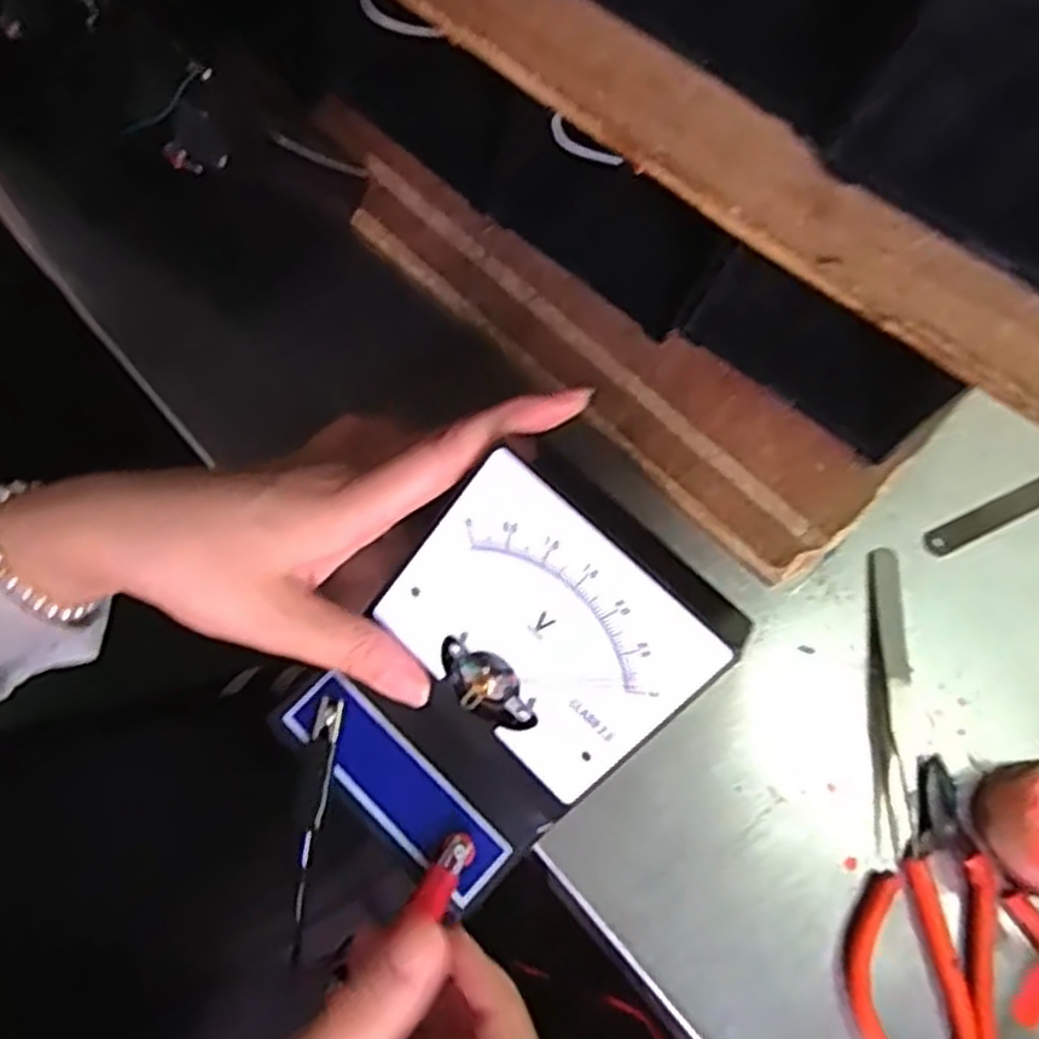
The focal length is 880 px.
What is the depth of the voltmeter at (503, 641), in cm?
28.2
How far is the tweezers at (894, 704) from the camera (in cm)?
33.6
